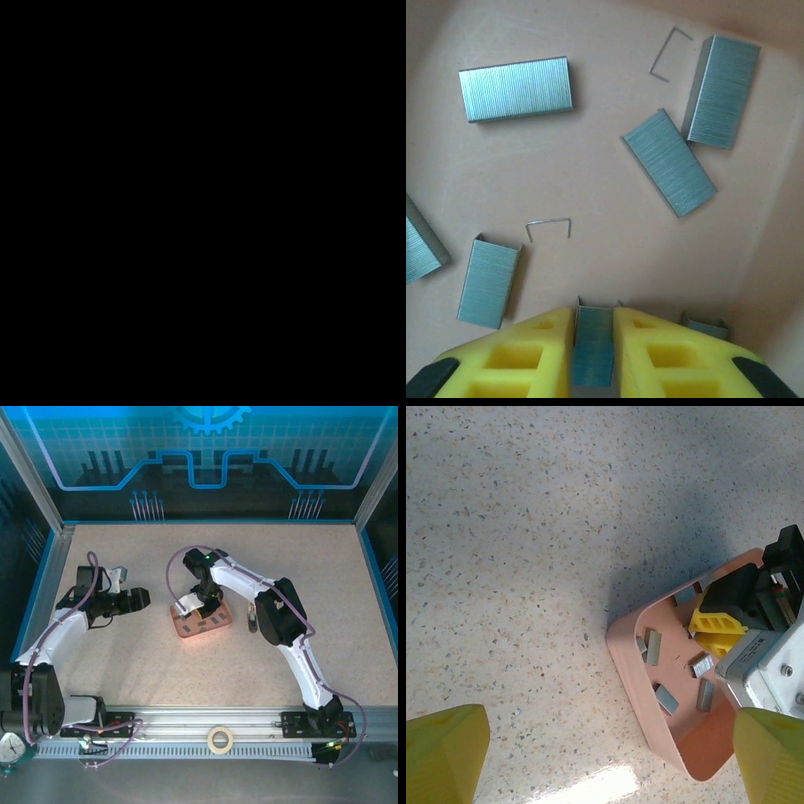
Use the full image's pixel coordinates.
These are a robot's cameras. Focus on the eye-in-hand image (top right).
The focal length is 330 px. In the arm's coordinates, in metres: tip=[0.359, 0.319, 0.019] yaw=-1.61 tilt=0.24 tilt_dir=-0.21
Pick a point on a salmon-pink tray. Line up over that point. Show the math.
Salmon-pink tray: at (595, 190)
Where the gripper would land: (592, 319)
Gap right in the picture ≈ 0.001 m
Gap up in the picture ≈ 0.038 m
Picture right, in the arm's axes = (cos(yaw), sin(yaw)) = (cos(-1.61), sin(-1.61)) = (-0.039, -0.999)
Picture up, in the arm's axes = (-sin(yaw), cos(yaw)) = (0.999, -0.039)
Move = gap right × picture right + gap up × picture up = 0.001 × (-0.039, -0.999) + 0.038 × (0.999, -0.039) = (0.038, -0.002) m
New position = tip + move = (0.359, 0.319) + (0.038, -0.002) = (0.397, 0.317) m
Length of the move = √(0.038² + (-0.002)²) = 0.038 m
Lined up already (within 0.02 m)? 0.038 ≥ 0.02, so no
